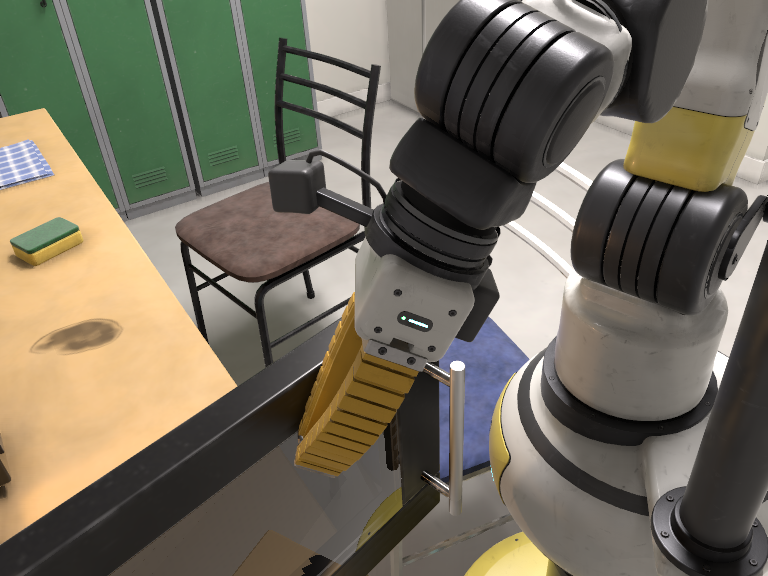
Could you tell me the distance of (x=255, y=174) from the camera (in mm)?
3018

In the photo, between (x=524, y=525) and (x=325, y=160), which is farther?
(x=325, y=160)

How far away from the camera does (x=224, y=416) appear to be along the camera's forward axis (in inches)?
16.44

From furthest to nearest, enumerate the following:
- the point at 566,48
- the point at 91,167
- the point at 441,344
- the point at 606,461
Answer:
the point at 91,167, the point at 606,461, the point at 441,344, the point at 566,48

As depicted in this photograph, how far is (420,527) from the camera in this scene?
1544 millimetres

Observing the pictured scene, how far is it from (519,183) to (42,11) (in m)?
2.459

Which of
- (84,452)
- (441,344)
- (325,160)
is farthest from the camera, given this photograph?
(325,160)

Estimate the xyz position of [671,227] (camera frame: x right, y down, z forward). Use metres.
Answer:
(0.239, -0.050, 0.560)

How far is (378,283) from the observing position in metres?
0.336

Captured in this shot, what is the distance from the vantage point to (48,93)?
2397 millimetres

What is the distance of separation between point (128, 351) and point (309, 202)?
66.0 centimetres

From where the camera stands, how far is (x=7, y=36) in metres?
2.249

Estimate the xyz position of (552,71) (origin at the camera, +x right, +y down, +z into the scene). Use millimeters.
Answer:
(72, -92, 286)

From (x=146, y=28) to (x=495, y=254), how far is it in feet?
4.993

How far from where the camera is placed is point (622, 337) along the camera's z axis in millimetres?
611

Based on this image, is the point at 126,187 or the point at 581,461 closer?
the point at 581,461

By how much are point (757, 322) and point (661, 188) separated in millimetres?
190

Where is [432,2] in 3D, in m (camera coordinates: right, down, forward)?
(0.230, -1.355, 3.202)

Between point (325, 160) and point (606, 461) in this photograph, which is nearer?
point (606, 461)

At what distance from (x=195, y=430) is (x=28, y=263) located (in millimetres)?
866

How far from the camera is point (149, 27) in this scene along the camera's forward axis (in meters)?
2.478

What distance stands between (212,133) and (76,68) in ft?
1.871

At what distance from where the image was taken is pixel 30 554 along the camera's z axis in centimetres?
34.6
